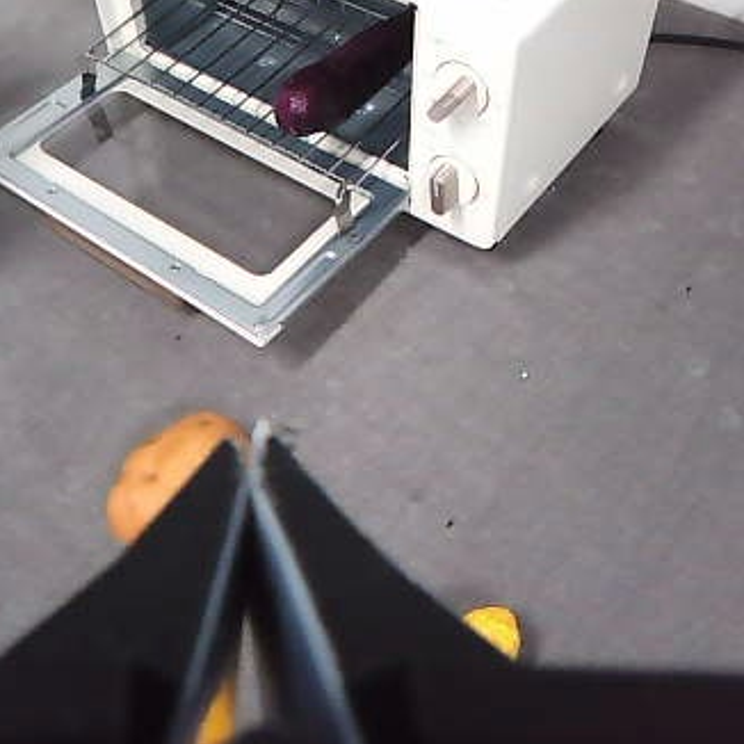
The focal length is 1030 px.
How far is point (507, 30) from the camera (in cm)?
55.1
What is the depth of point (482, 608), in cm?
55.1
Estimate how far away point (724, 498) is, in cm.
58.2
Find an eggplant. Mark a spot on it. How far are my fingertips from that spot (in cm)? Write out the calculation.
Where the fingertips would meet: pixel (252, 463), depth ≈ 13.4 cm
Eggplant: pixel (329, 87), depth ≈ 65.5 cm
Forward = object depth − fingertip depth = 65.5 − 13.4 = 52.1 cm
Right of the fingertips ≈ 4.9 cm
Down from the fingertips ≈ -13.9 cm
Total distance = √(forward² + right² + down²) = √(52.1² + 4.9² + (-13.9)²) = 54.1 cm
